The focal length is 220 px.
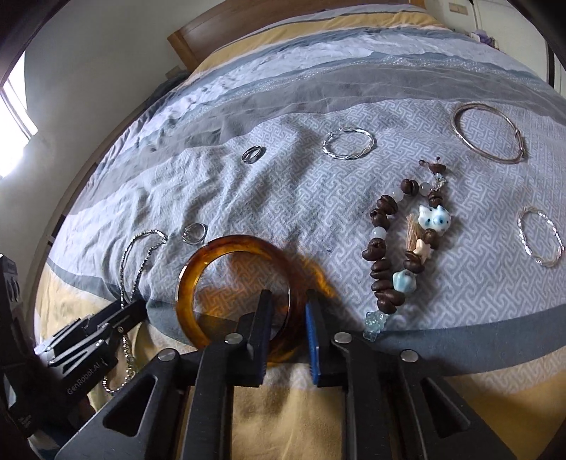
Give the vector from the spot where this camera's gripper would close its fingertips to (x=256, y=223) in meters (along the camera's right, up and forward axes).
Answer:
(-0.021, 0.047, 0.006)

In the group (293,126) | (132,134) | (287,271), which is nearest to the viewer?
(287,271)

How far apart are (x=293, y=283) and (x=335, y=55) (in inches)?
17.80

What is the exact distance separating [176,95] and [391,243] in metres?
1.25

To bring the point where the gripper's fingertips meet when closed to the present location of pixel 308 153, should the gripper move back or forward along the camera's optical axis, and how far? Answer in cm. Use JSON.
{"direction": "forward", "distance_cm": 2.2}

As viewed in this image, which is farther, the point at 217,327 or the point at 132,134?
the point at 132,134

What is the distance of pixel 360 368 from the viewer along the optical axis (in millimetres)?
60

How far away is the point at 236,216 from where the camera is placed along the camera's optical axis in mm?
145

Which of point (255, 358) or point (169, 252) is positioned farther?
point (169, 252)

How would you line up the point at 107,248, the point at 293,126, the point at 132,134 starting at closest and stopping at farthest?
the point at 293,126 → the point at 107,248 → the point at 132,134

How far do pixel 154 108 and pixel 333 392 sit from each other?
1315 millimetres

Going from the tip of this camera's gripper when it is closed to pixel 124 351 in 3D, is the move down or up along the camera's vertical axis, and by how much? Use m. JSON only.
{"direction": "down", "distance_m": 0.050}

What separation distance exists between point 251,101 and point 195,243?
0.24 metres

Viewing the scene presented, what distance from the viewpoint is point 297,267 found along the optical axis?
0.11m

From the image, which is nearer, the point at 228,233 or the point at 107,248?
the point at 228,233

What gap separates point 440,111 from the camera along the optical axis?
0.412 feet

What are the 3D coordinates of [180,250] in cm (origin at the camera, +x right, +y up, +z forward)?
(-8.0, -0.7, 14.9)

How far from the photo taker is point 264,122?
0.660 ft

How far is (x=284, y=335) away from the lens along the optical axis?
96 millimetres

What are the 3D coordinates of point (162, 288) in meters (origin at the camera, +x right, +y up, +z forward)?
(-0.090, -0.034, 0.135)

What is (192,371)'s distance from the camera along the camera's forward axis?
6.1 cm

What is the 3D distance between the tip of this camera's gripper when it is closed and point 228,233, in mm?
59

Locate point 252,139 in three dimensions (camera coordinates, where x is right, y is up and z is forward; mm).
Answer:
(-35, 98, 194)

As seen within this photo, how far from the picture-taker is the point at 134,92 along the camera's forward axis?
1.17 m

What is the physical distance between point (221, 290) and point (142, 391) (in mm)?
78

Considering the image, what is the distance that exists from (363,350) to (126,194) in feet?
1.19

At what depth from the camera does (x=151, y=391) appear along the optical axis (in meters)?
0.05
